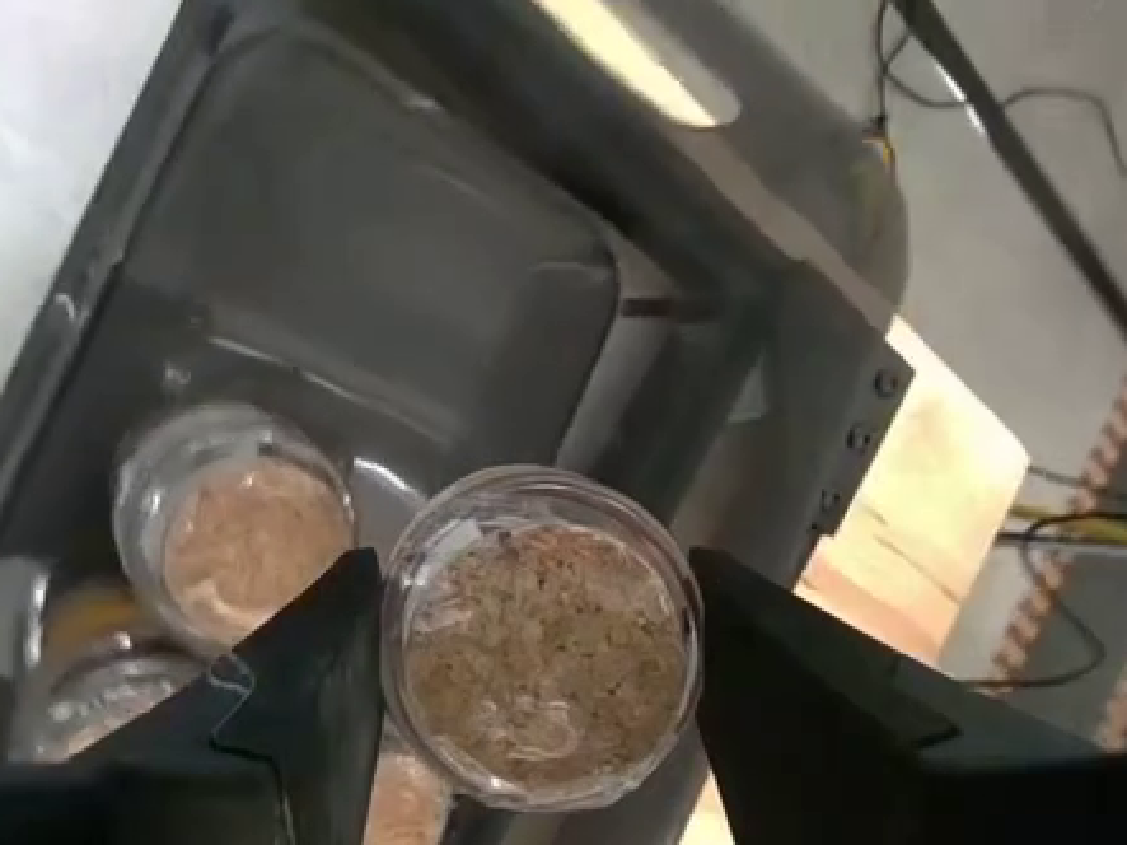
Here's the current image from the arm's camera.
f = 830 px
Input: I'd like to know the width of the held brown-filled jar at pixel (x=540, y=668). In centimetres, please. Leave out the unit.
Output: 3.5
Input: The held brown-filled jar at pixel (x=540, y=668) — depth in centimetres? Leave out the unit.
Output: 8.8
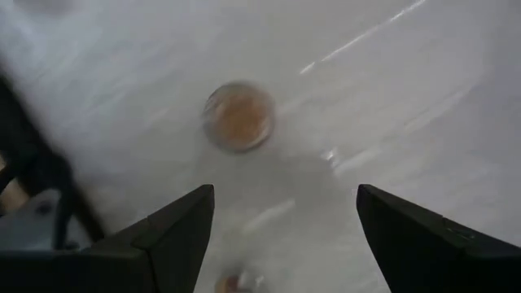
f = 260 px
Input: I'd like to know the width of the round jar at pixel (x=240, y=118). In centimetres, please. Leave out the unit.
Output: 5.2
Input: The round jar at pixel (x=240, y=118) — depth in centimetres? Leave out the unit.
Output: 18.4
